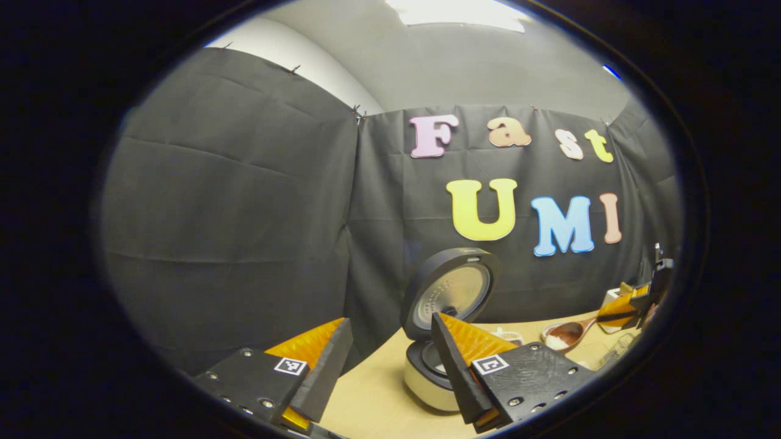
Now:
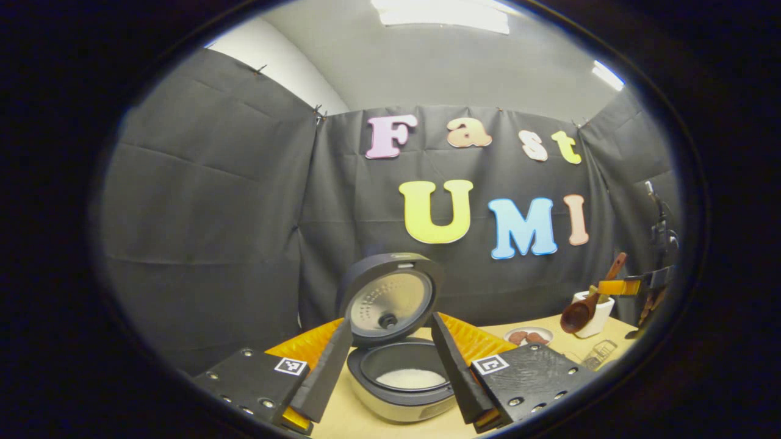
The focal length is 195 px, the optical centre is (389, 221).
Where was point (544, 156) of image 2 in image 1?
[580, 155]
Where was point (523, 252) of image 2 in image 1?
[563, 250]
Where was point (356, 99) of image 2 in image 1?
[391, 100]
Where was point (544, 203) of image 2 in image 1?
[582, 202]
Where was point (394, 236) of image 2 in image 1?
[442, 233]
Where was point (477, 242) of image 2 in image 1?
[520, 240]
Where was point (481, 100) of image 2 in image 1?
[515, 100]
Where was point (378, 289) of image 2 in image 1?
[446, 282]
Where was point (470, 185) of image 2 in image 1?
[514, 184]
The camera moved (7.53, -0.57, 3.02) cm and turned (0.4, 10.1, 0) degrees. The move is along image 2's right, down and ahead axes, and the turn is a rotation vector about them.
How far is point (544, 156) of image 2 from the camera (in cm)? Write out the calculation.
Match in image 1: (580, 155)
Lens distortion: too large to triangulate
Estimated depth ≈ 85.3 cm
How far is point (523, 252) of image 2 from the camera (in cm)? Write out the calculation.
Match in image 1: (563, 250)
Lens distortion: too large to triangulate
Estimated depth ≈ 78.6 cm
